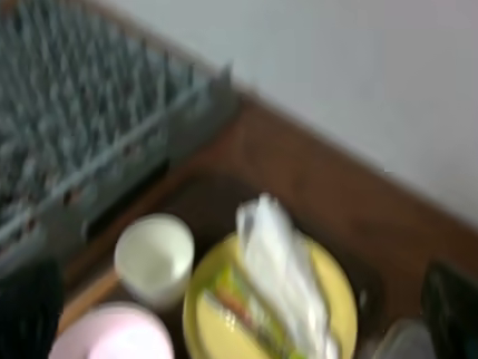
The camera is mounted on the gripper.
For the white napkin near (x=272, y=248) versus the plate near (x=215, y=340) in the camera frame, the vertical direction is up.
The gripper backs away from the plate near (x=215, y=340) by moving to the right.
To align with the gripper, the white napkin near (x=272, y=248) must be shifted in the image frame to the left.
